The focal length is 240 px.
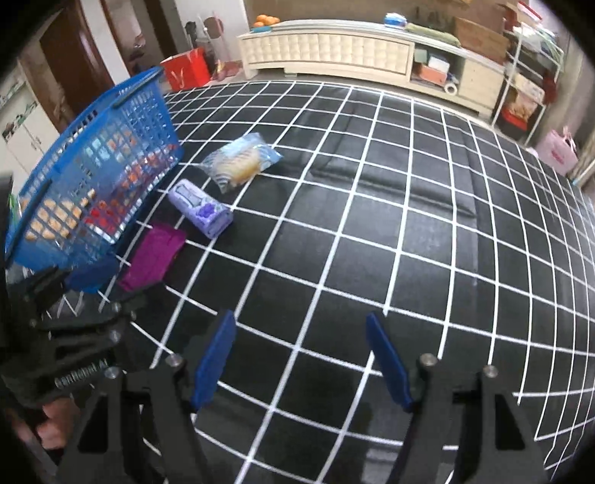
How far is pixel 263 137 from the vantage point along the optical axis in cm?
26.9

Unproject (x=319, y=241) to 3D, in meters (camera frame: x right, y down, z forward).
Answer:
(0.018, 0.000, 0.187)

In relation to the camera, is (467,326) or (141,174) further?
(141,174)

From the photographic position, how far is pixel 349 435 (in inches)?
4.41

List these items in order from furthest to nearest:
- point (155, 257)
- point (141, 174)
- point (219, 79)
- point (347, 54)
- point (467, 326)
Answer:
1. point (219, 79)
2. point (347, 54)
3. point (141, 174)
4. point (155, 257)
5. point (467, 326)

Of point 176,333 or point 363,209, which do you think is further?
point 363,209

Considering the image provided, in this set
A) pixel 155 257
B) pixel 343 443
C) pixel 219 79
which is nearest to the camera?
pixel 343 443

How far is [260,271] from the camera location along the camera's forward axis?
180 millimetres

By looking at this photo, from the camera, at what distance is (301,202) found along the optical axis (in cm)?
20.9

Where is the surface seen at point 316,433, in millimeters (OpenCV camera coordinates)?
(12, 125, 116)

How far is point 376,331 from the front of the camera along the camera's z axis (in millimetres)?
96

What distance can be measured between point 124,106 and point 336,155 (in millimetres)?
226

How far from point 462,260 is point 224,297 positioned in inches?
7.89

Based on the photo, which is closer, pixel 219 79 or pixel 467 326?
pixel 467 326

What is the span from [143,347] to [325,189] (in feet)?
0.718

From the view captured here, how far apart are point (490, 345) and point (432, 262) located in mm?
89

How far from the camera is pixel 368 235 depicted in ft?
0.608

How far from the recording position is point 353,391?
0.128 metres

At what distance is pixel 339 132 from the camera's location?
25.9cm

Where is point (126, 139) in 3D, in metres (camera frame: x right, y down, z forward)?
(-0.171, -0.105, 0.172)

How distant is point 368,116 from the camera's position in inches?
10.83

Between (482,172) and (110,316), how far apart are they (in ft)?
1.220

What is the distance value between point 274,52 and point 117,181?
5.192 ft
